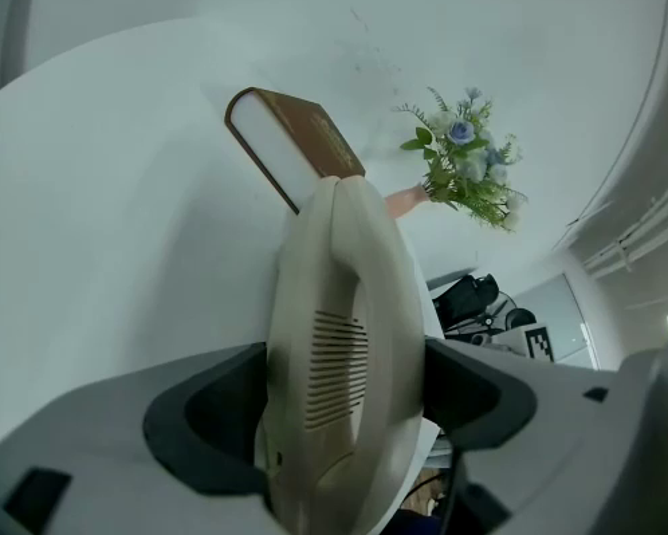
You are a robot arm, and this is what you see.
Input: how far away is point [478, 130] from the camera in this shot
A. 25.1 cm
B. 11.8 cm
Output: A
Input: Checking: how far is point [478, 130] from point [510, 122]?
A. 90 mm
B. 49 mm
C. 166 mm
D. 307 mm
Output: D
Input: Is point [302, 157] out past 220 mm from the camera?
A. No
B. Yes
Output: A
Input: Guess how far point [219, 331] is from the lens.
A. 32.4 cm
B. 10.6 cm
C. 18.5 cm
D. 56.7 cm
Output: B
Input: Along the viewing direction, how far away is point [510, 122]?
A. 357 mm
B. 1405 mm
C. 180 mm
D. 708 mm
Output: A
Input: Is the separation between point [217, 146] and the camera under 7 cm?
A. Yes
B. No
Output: B
